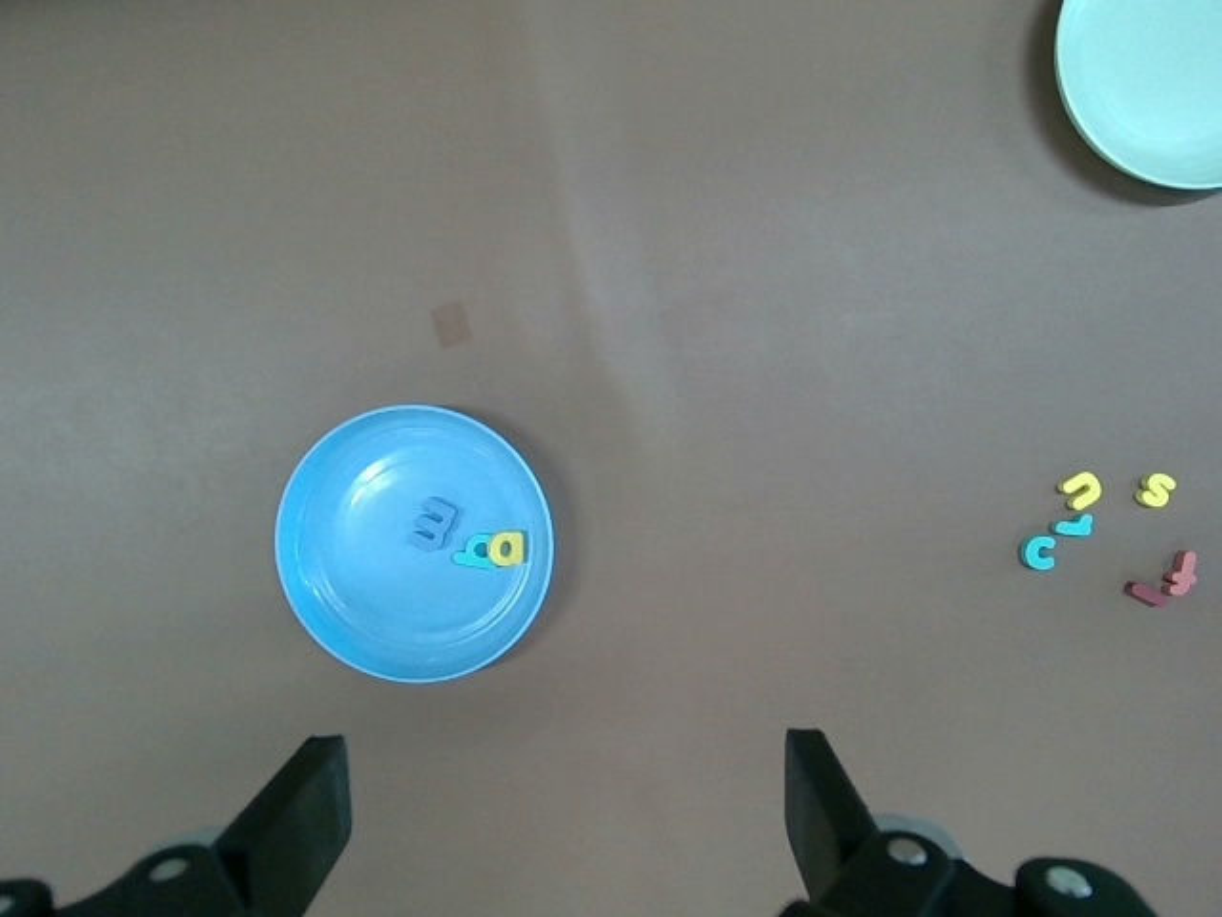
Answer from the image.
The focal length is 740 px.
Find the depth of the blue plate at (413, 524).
About 21.3 in.

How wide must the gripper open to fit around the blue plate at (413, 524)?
About 7.7 in.

